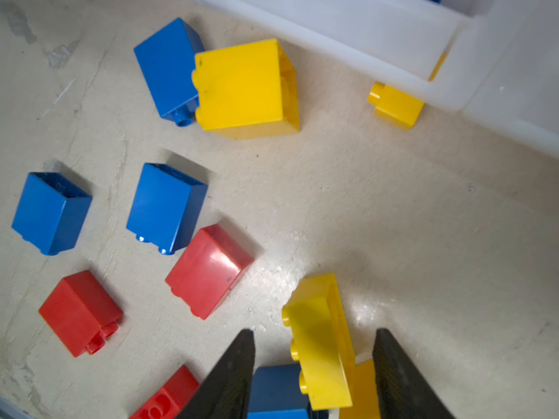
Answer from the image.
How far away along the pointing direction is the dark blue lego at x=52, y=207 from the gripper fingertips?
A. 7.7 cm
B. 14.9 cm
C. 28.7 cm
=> A
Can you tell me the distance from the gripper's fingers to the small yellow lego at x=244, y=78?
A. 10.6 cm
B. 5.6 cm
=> A
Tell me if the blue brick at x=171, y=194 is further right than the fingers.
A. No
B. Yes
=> A
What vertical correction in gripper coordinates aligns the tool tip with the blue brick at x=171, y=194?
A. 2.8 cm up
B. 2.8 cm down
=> A
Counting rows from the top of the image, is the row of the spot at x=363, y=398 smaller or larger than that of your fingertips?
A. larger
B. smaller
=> A
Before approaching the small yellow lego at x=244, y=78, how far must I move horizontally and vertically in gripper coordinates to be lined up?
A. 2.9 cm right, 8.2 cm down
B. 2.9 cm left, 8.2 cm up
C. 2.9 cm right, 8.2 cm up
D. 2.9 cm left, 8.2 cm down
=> B
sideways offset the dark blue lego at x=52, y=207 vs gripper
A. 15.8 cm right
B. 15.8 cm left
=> B
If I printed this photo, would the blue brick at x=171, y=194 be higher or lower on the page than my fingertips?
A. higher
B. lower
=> A
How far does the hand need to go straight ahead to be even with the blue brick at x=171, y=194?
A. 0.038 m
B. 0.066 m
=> B
